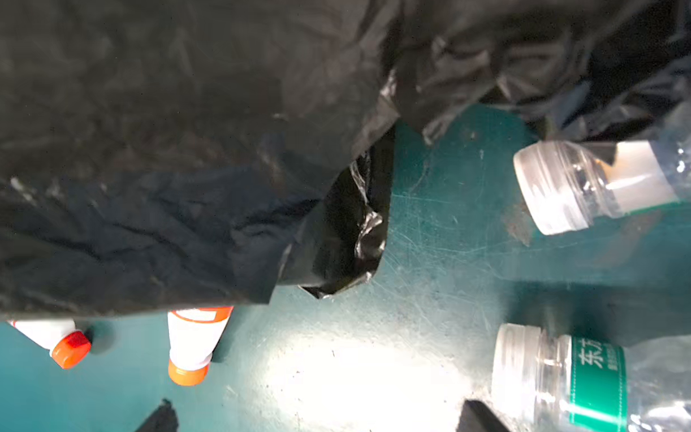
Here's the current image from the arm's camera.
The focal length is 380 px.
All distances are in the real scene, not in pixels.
Query: Kindly provide the distance between pixel (93, 420) and pixel (663, 148). Round it. Don't use digits.
Result: Forty-nine centimetres.
Query: how far apart pixel (251, 369) and pixel (363, 357)
Round it. Don't use digits.
Result: Nine centimetres.
Query: Figure out the depth difference between pixel (492, 249) and the closer pixel (663, 148)
Round it. Don't use digits.
Result: Six centimetres.
Query: Check which of pixel (93, 420) and pixel (515, 208) is farther from the camera.
Result: Pixel (93, 420).
Query: Checking: how far is pixel (251, 369) from my camera right now? Round it. Don't use digits.
Result: Twenty-nine centimetres.
Query: Can you tell how far pixel (575, 186) is from the camera? Round it. Don't use digits.
Result: Seventeen centimetres.
Query: From where this photo was taken, how far away is pixel (363, 357)? Round it. Don't use digits.
Result: Twenty-five centimetres.
